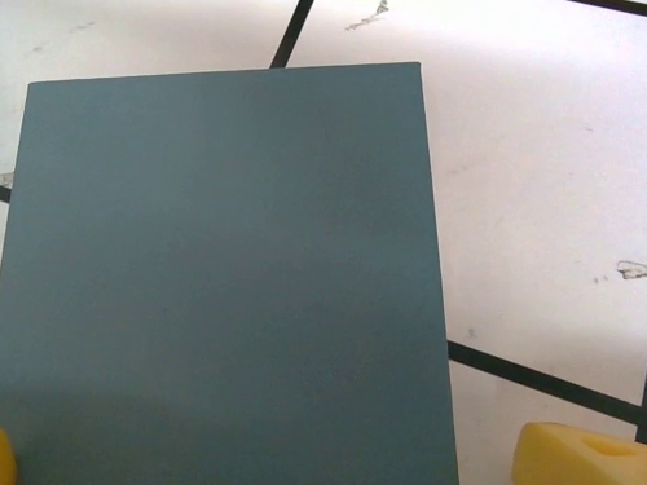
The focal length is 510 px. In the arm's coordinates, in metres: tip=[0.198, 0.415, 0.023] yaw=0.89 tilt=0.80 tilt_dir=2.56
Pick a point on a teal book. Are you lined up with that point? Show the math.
Teal book: pixel (218, 383)
Spot straight below the gripper: (262, 454)
Offset right in the image ≈ -0.008 m
Offset up in the image ≈ 0.013 m
Image right, in the arm's axes = (cos(yaw), sin(yaw)) = (cos(0.89), sin(0.89)) = (0.629, 0.777)
Image up, in the arm's axes = (-sin(yaw), cos(yaw)) = (-0.777, 0.629)
Move = offset right × image right + offset up × image up = -0.008 × (0.629, 0.777) + 0.013 × (-0.777, 0.629) = (-0.015, 0.002) m
Target = tip + move = (0.198, 0.415) + (-0.015, 0.002) = (0.183, 0.417) m
Length of the move = √((-0.015)² + 0.002²) = 0.015 m
Lined up (within 0.02 m)? 0.015 < 0.02, so yes
